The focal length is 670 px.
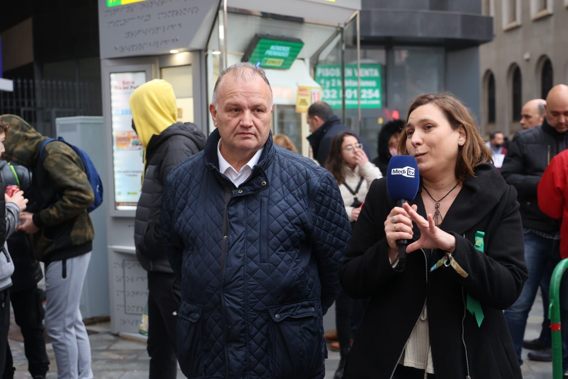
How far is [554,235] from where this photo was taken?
507cm

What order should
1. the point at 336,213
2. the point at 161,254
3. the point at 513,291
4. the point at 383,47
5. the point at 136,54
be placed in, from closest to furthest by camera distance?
the point at 513,291 < the point at 336,213 < the point at 161,254 < the point at 136,54 < the point at 383,47

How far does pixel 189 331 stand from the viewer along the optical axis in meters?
2.67

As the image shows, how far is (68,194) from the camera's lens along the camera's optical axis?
4500 mm

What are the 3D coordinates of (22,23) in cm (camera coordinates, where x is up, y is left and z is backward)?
(419, 660, -1694)

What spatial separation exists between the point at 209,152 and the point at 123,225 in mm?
3963

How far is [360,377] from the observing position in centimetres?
249

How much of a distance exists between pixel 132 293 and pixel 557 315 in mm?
4043

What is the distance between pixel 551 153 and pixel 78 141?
454 cm

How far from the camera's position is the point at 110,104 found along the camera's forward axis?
21.0ft

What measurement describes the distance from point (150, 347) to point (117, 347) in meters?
2.29

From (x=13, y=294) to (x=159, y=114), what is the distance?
1.84 metres

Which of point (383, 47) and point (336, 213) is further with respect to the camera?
point (383, 47)

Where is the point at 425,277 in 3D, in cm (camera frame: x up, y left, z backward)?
(-32, -52, -245)

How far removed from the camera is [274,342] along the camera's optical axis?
2.55m

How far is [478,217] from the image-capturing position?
2412mm

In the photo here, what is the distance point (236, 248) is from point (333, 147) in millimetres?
3061

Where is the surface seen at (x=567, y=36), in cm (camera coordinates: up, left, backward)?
(587, -1085, -2569)

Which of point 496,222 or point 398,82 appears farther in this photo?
point 398,82

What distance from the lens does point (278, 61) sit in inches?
288

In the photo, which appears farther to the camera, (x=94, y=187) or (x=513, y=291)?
(x=94, y=187)

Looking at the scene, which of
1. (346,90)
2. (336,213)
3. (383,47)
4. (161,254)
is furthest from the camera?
(383,47)

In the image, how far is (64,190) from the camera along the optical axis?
4.54 meters
